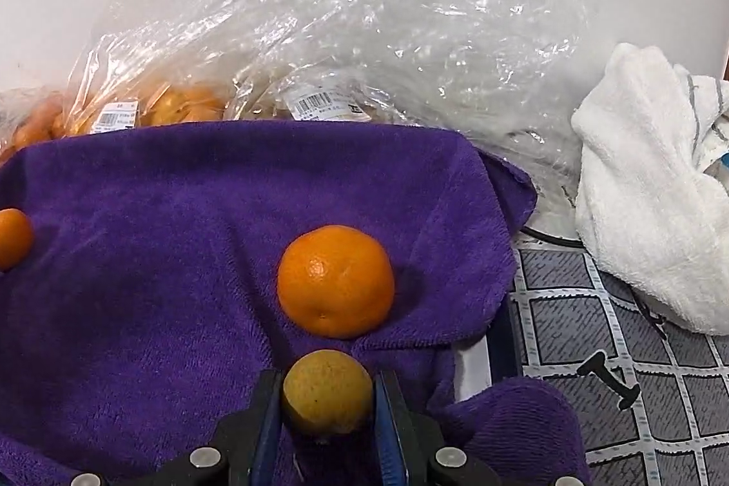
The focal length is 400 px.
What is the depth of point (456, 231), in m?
0.16
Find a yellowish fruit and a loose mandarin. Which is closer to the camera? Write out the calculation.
Yellowish fruit: pixel (328, 390), depth ≈ 10.4 cm
Loose mandarin: pixel (337, 280), depth ≈ 13.0 cm
Depths: 10.4 < 13.0
Closer: yellowish fruit
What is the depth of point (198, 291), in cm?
17.1
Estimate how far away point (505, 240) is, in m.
0.14
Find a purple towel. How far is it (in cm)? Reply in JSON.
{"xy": [164, 267], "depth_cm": 18.3}
